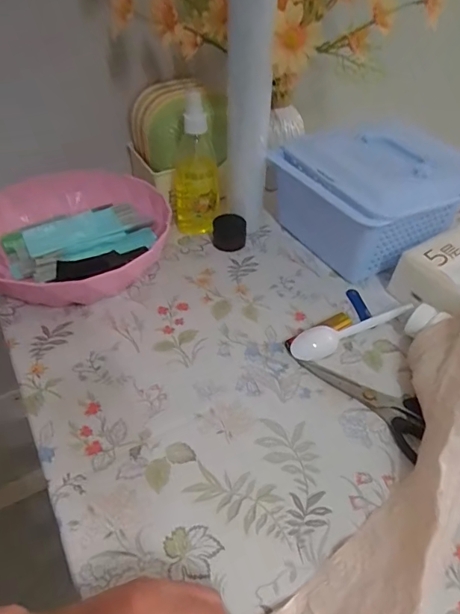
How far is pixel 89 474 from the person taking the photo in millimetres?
367

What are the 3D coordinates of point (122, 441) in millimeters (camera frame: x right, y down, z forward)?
(-94, 118, 388)

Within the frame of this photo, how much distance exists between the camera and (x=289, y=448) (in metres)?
0.387

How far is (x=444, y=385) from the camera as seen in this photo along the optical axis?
380 mm

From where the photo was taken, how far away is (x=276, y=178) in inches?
22.80

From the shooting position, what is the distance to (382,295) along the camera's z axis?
1.741 feet

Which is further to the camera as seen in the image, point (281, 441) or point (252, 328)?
point (252, 328)

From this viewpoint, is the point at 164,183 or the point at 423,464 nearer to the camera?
the point at 423,464

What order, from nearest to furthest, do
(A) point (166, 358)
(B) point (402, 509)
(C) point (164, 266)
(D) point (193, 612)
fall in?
(D) point (193, 612), (B) point (402, 509), (A) point (166, 358), (C) point (164, 266)

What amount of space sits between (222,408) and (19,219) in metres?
0.422

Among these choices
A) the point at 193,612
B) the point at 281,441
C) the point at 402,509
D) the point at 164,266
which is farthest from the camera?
the point at 164,266

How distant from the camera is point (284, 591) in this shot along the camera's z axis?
0.309 m

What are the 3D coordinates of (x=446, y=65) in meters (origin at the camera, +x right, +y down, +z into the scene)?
(0.272, -0.303, 0.556)

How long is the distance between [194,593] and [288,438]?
15.7 cm

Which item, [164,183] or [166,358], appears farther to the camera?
[164,183]

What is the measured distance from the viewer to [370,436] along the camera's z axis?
39.6 centimetres

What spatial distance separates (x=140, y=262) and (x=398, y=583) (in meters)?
0.373

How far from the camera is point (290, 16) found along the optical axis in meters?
0.447

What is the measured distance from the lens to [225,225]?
0.596m

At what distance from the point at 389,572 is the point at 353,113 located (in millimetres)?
523

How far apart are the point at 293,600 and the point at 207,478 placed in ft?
0.348

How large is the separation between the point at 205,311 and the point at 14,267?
9.86 inches

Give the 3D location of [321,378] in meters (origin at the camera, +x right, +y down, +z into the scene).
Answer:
(0.091, 0.071, 0.441)
